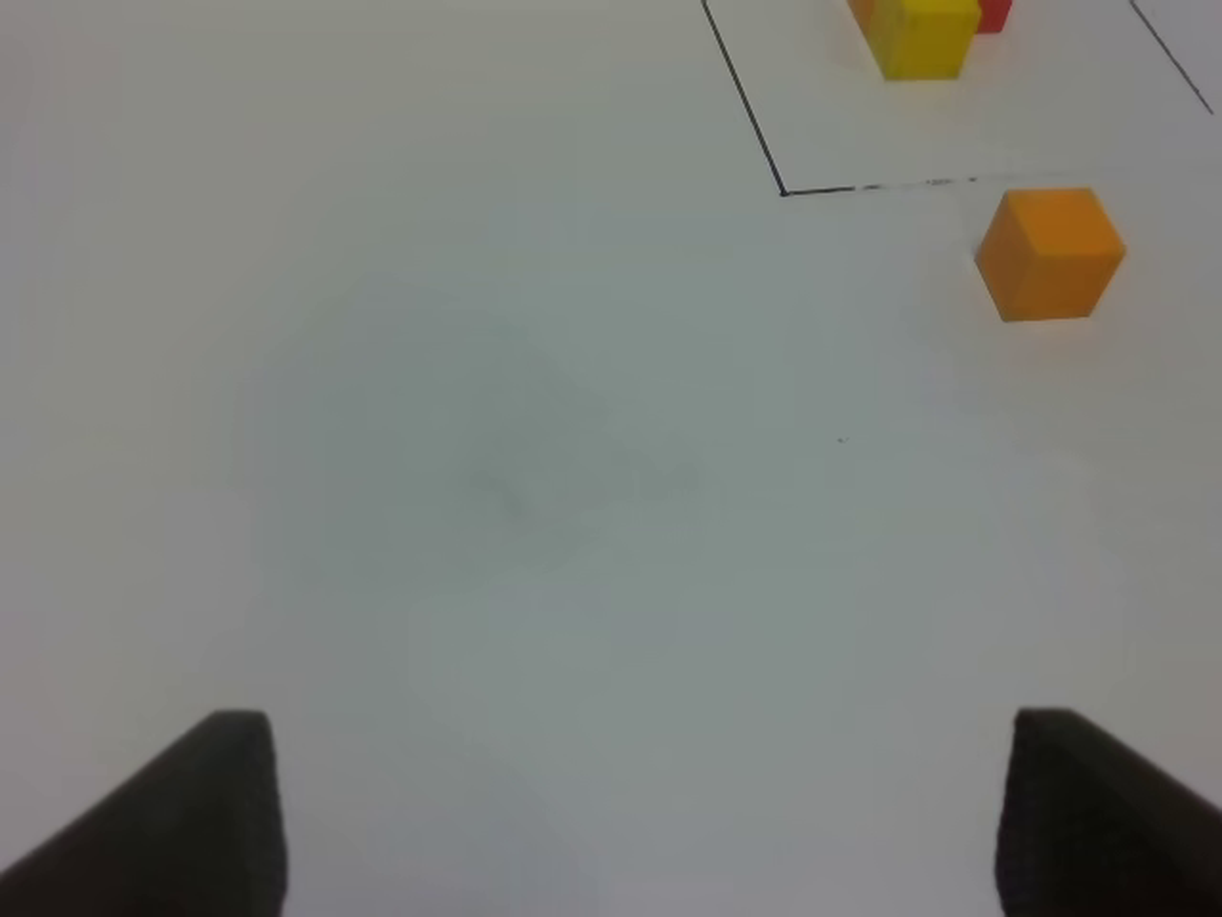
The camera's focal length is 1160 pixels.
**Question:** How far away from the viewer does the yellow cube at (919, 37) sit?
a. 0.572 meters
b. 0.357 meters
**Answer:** a. 0.572 meters

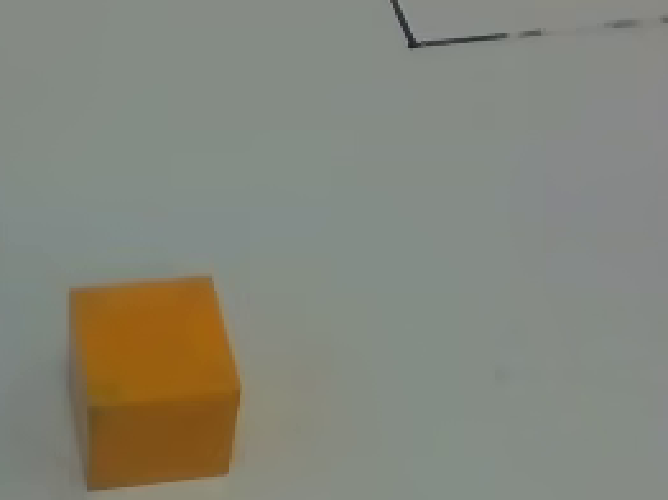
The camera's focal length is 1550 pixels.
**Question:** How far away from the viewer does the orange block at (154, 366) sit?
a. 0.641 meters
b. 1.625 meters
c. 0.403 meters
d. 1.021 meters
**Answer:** c. 0.403 meters

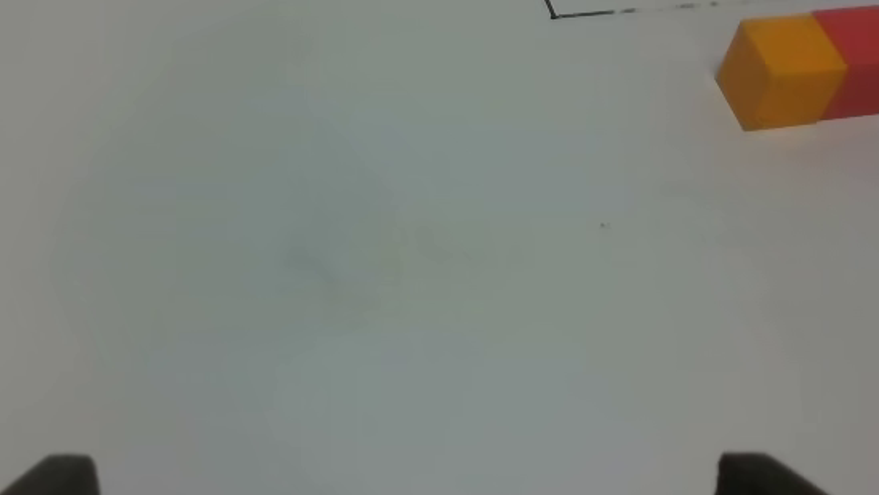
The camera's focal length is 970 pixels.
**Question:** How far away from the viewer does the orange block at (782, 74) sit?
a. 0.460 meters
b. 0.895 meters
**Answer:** a. 0.460 meters

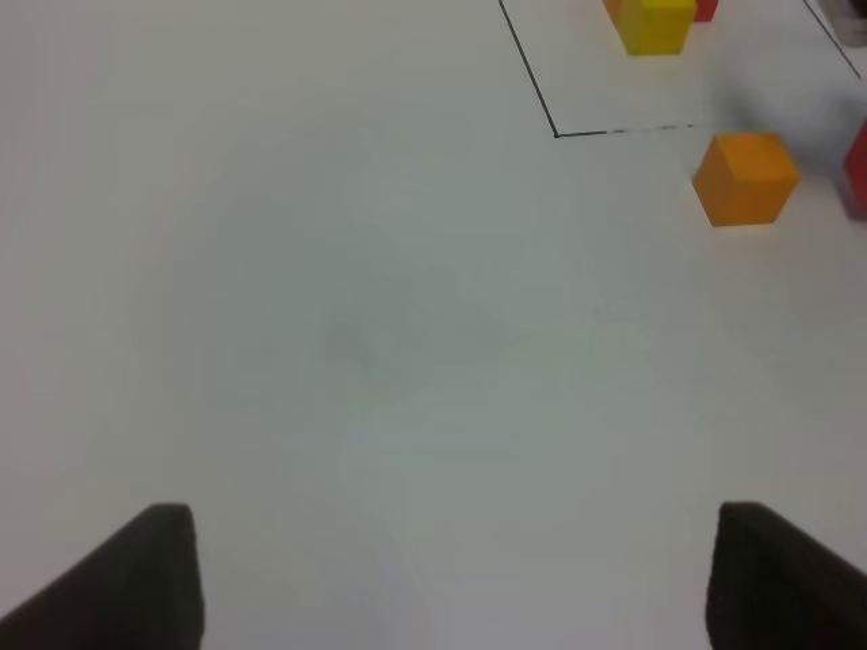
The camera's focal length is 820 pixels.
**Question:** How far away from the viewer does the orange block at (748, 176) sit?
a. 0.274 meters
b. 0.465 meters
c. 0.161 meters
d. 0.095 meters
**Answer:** b. 0.465 meters

